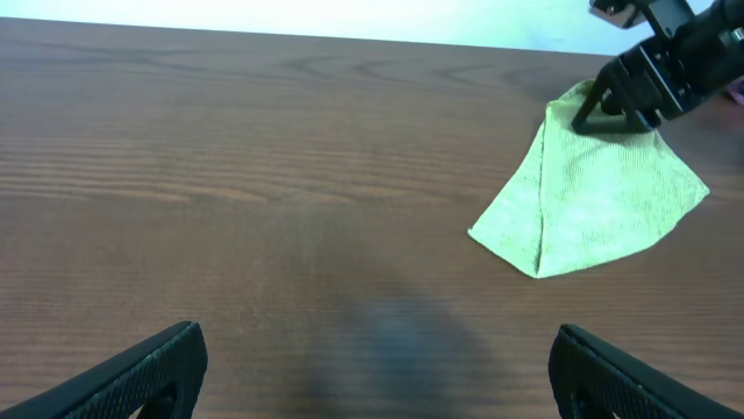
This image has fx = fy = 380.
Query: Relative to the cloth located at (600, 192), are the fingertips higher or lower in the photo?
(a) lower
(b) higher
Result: (a) lower
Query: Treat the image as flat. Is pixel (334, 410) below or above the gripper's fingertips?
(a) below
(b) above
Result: (a) below
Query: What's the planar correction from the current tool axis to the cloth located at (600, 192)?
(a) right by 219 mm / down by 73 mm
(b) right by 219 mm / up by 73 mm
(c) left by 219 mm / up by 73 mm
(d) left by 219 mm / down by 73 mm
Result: (a) right by 219 mm / down by 73 mm
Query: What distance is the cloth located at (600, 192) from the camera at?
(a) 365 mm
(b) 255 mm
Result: (a) 365 mm
